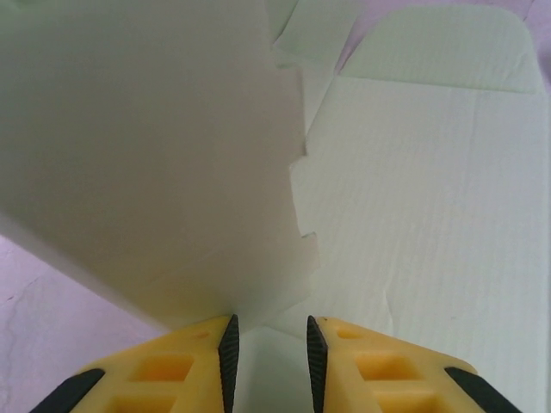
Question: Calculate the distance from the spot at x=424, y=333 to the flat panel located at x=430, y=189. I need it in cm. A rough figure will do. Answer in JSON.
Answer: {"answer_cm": 6}

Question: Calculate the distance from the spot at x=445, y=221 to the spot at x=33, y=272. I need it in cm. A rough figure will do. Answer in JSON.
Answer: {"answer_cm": 20}

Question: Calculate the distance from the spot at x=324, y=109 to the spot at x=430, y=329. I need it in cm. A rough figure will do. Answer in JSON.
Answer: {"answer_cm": 12}

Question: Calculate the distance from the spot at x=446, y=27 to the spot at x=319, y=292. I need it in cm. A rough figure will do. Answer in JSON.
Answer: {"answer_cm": 16}

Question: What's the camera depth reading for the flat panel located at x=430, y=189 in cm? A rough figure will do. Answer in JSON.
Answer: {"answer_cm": 14}

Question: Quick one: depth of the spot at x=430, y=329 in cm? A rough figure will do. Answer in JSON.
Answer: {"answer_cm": 12}

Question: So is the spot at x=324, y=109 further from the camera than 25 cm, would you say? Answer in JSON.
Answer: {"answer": false}

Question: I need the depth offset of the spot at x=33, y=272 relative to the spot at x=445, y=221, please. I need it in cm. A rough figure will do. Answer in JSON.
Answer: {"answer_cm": 4}

